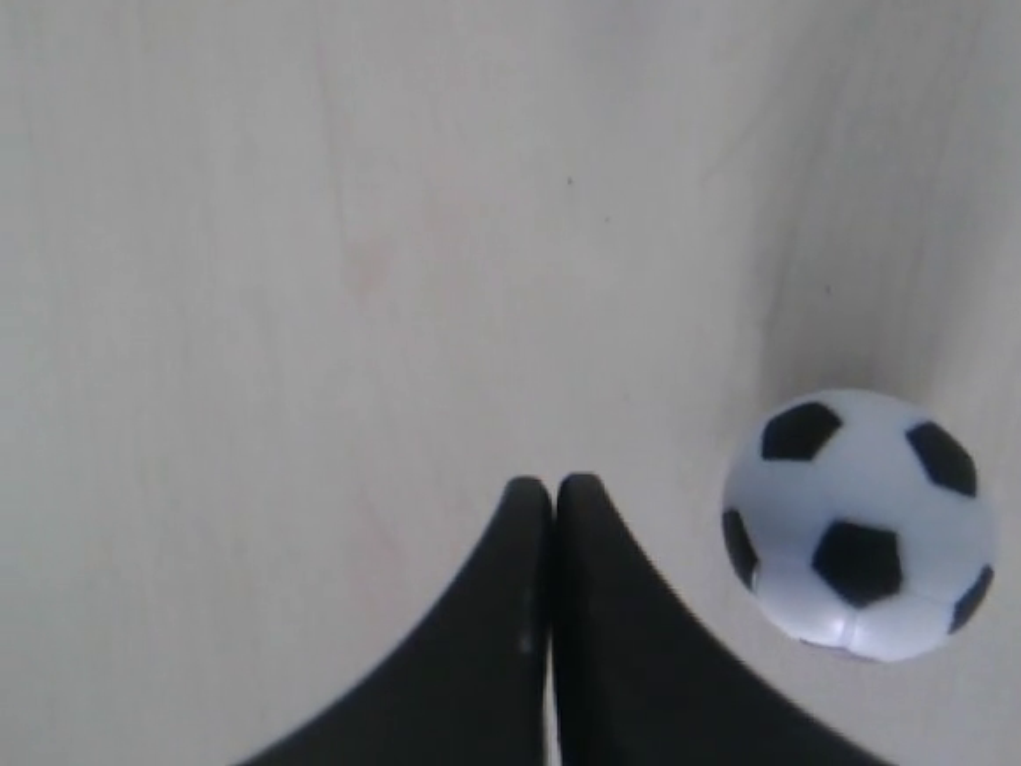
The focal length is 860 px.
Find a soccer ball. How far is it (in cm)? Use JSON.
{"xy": [856, 520], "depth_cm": 10.4}
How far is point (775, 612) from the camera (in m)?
0.11
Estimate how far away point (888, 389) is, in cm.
13.1
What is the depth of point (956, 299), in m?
0.13
